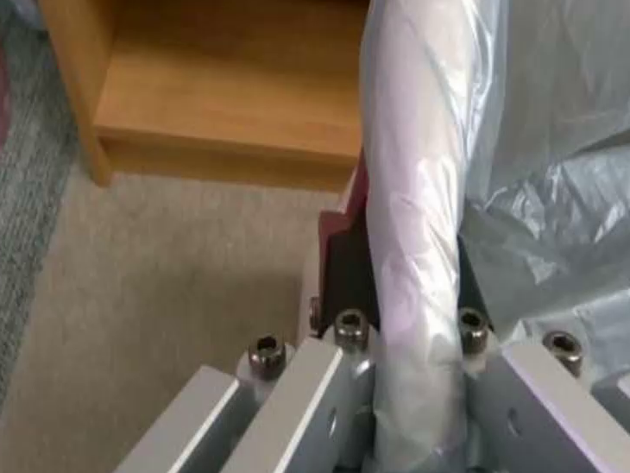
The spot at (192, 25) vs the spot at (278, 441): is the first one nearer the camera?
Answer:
no
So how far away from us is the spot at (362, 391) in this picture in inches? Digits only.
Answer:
4
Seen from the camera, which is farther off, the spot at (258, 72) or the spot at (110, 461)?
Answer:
spot at (258, 72)
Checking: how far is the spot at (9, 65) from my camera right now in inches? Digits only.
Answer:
20
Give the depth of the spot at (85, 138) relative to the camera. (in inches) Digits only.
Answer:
16
